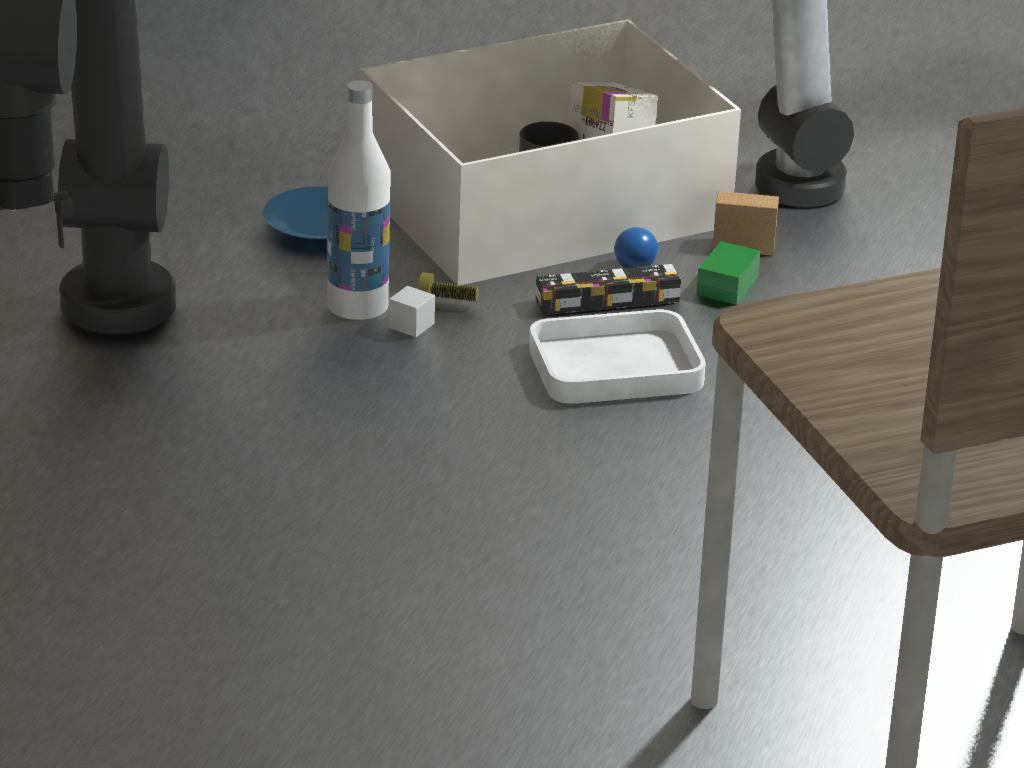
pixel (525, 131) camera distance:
4.13 metres
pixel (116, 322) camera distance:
3.80 metres
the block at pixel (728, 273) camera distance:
3.92 metres
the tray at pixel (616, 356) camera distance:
3.81 metres
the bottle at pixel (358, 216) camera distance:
3.79 metres
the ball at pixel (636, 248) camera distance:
3.96 metres
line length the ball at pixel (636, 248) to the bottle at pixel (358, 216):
0.38 metres
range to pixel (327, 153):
4.25 metres
